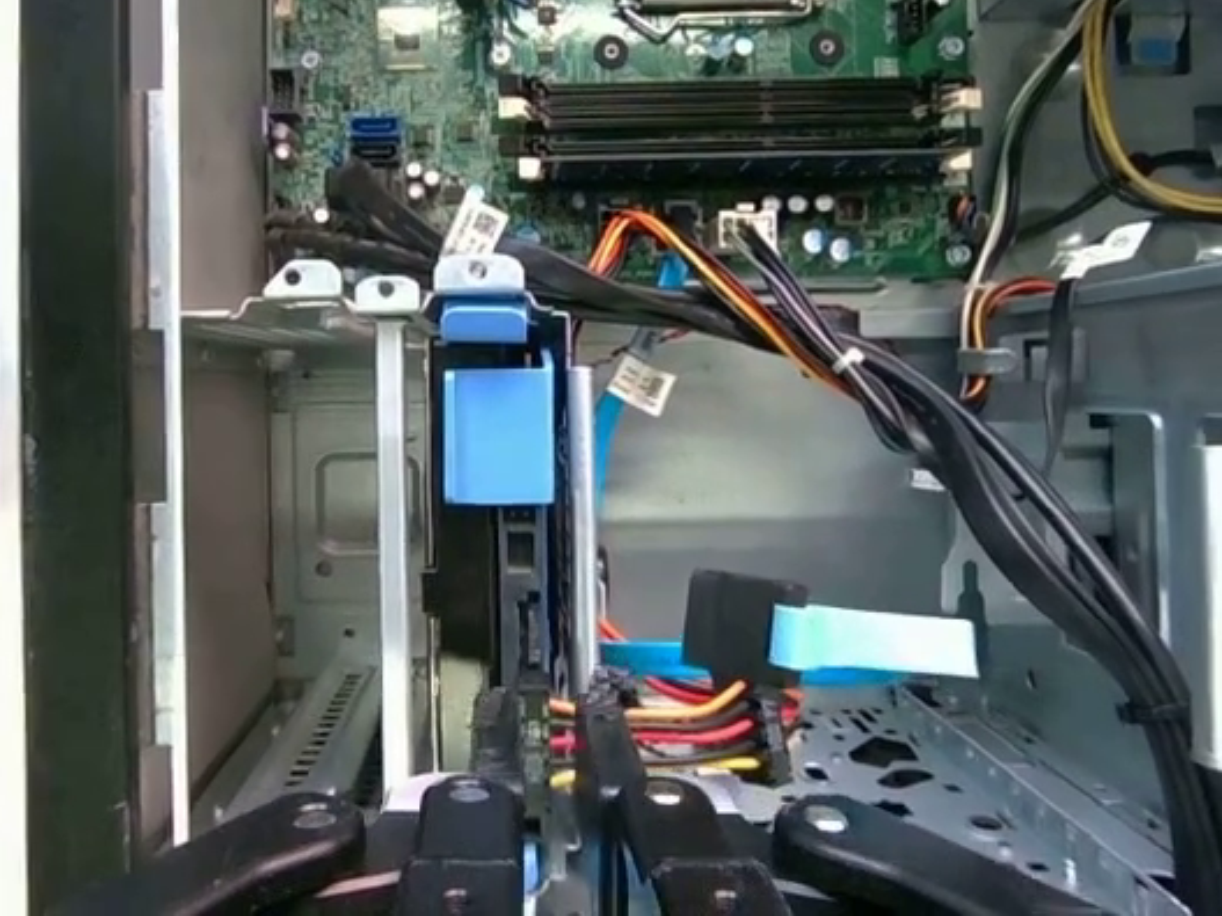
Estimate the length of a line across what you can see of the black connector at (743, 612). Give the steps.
Real span ≈ 1.4 cm
Opposite edges: (735, 680), (749, 575)
Span in the image = √((749 − 735)² + (680 − 575)²) = 106 px
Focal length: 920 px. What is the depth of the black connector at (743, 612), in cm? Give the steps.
Distance from the camera = focal length × real span ÷ span in the image = 920 × 1.4 ÷ 106 = 12.2 cm
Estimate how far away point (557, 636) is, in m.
0.187
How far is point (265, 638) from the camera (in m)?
0.302
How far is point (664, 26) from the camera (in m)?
0.318
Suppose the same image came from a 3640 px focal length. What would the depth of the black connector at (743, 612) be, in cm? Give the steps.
Distance from the camera = focal length × real span ÷ span in the image = 3640 × 1.4 ÷ 106 = 48.1 cm
